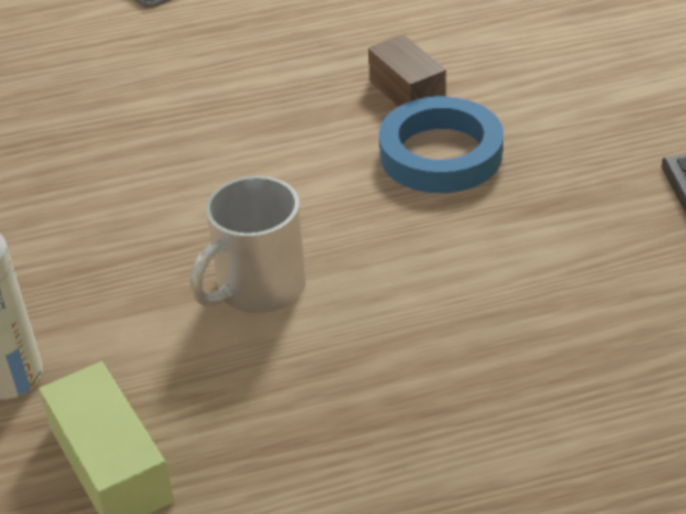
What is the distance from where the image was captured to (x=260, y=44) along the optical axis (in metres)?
1.343

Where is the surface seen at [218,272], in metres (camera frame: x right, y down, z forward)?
(-0.099, 0.013, 1.051)

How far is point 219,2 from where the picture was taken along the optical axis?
1.408m

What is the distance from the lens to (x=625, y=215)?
44.16 inches

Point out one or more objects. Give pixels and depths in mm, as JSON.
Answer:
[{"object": "mug", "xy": [253, 259], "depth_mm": 1017}, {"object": "block", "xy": [405, 70], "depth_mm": 1229}]

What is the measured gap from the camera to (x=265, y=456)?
946 millimetres

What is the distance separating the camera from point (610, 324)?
1.027 metres

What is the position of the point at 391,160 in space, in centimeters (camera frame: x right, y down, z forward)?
(4.2, -8.4, 116.0)

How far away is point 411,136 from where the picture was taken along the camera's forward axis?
3.993 feet

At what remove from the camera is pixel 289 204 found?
1052 millimetres

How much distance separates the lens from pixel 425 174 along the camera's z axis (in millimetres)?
1144
